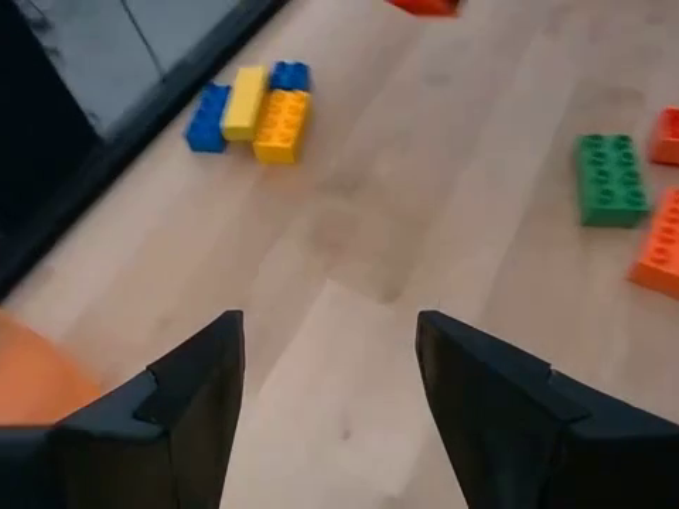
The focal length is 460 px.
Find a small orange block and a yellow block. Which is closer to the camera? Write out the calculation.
Small orange block: pixel (672, 269), depth ~ 25.0 cm
Yellow block: pixel (276, 143), depth ~ 35.6 cm
Comparison: 25.0 < 35.6
Answer: small orange block
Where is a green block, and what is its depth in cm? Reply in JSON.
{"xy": [613, 197], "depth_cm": 27.8}
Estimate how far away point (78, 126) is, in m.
1.60
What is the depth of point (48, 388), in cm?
23.3
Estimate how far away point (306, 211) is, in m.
0.34
